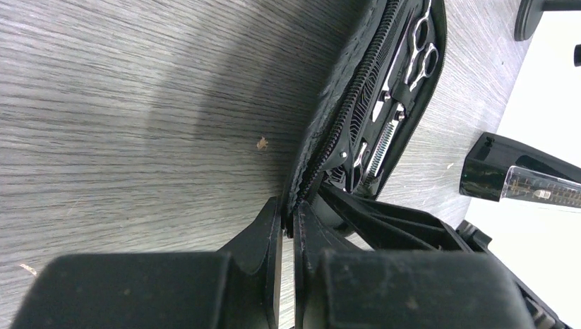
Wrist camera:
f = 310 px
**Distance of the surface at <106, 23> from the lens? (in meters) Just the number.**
0.104

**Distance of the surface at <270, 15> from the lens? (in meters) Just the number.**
0.151

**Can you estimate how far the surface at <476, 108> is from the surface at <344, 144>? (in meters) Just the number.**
0.397

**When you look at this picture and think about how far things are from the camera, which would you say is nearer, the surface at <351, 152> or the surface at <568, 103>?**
surface at <351, 152>

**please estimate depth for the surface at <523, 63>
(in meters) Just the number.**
0.665

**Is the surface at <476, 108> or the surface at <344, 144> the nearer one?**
surface at <344, 144>

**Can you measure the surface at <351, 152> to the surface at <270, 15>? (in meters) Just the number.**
0.107

